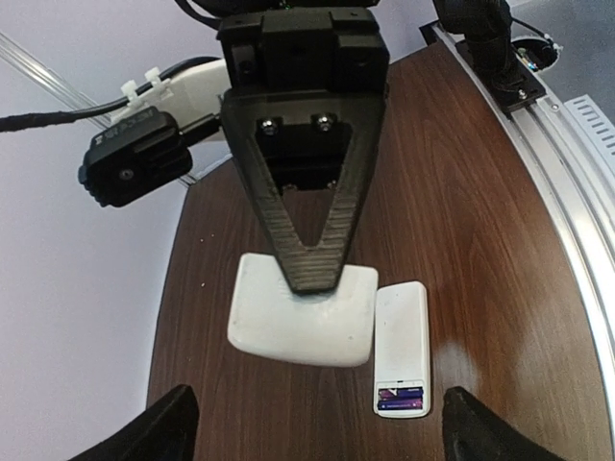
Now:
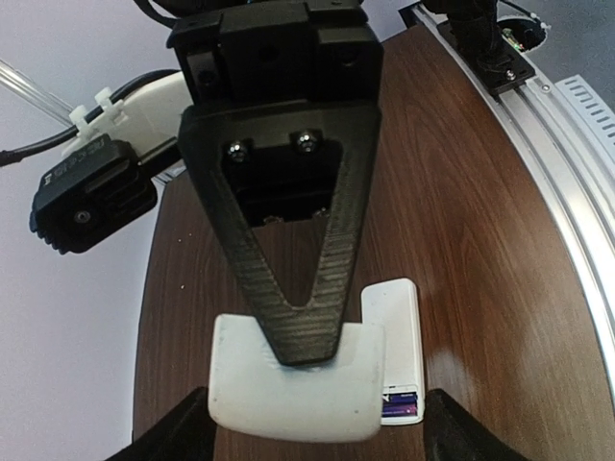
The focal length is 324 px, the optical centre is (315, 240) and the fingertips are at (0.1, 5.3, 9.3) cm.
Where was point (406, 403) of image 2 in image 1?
[413, 397]
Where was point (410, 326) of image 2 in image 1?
[419, 324]
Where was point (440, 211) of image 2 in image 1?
[451, 221]
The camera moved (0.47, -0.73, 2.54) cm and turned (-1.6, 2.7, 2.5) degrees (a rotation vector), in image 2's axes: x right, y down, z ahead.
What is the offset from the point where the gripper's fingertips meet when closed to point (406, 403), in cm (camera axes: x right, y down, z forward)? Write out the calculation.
Match in image 1: (413, 397)
Lens distortion: too large to triangulate
Depth ≈ 24.7 cm
Right of the camera ≈ 7.8 cm
Down from the camera ≈ 14.1 cm
Offset = (right, down, depth) - fingertips = (7.8, 14.1, 24.7) - (0.1, 5.3, 9.3) = (7.7, 8.8, 15.4) cm
Between the fingers? no
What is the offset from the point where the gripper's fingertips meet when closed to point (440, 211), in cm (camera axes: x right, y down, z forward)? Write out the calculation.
Match in image 1: (451, 221)
Lens distortion: small
With the camera's turn undone = (451, 221) rotated by (1.6, -2.7, -2.5) degrees = (433, 207)
Shift in x = 433 - 440 = -7 px, too small to triangulate
Depth ≈ 31.6 cm
Right of the camera ≈ 12.8 cm
Down from the camera ≈ -2.9 cm
Offset = (right, down, depth) - fingertips = (12.8, -2.9, 31.6) - (0.1, 5.3, 9.3) = (12.7, -8.2, 22.3) cm
Between the fingers? no
